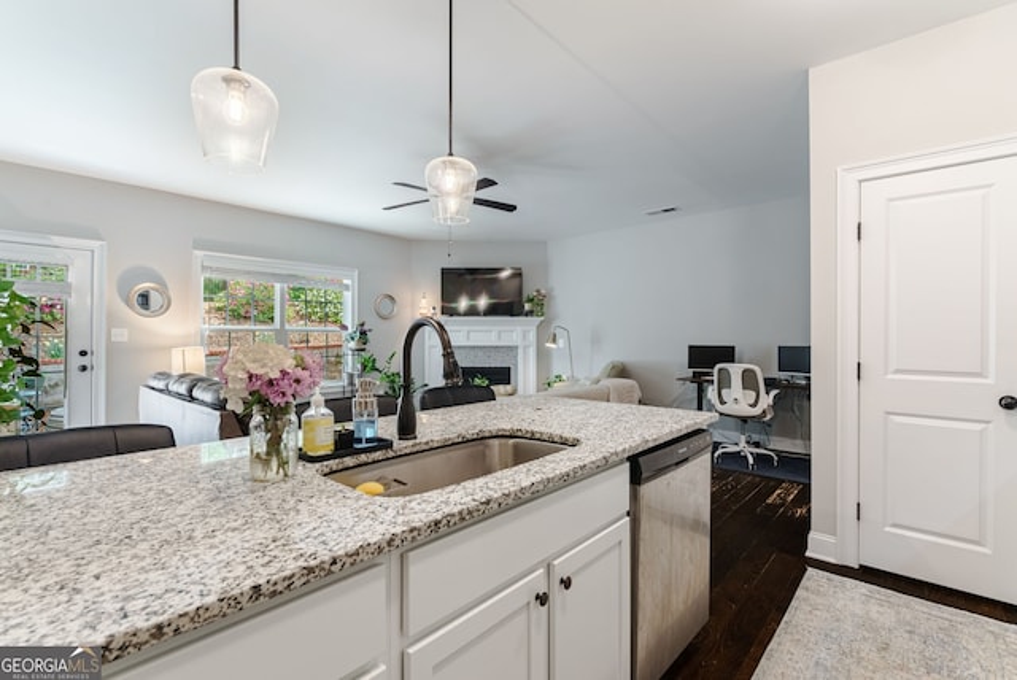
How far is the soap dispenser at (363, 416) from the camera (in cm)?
142.7
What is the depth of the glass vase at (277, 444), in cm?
108.5
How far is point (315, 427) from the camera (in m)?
1.258
